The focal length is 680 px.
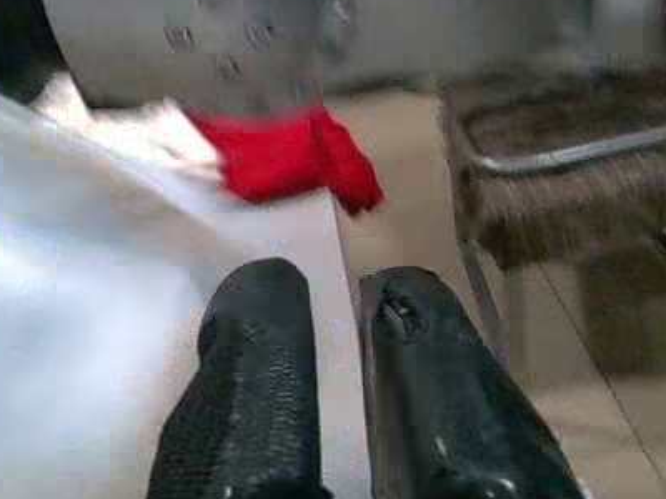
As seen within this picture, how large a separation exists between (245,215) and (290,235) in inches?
1.77

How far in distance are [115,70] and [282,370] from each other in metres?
0.102

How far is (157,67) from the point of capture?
143 mm

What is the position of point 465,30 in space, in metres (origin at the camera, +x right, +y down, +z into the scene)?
(0.026, -0.044, 0.137)

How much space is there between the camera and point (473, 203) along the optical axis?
0.885 meters

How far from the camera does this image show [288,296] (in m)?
0.081

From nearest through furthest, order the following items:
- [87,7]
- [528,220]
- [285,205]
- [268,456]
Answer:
[268,456] → [87,7] → [285,205] → [528,220]

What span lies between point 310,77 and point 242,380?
92mm

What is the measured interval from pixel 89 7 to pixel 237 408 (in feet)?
0.350

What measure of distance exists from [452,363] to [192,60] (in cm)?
9.8

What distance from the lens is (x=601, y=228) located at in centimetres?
85.3

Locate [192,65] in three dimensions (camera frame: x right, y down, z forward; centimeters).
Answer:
(-3.0, -3.9, 14.2)

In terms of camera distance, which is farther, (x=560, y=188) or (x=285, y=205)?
(x=560, y=188)

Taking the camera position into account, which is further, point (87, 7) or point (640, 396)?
point (640, 396)

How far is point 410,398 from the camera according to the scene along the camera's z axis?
0.066 metres

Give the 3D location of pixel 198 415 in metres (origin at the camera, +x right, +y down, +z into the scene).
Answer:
(-0.013, 0.016, 0.064)

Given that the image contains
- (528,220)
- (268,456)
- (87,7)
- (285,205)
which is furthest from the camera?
(528,220)

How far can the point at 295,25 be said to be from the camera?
5.31 inches

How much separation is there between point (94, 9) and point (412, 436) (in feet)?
0.376

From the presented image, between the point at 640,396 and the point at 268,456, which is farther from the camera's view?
the point at 640,396

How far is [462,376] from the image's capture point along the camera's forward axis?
0.222 feet

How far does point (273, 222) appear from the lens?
431 mm

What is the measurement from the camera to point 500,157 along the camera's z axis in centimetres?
86.8
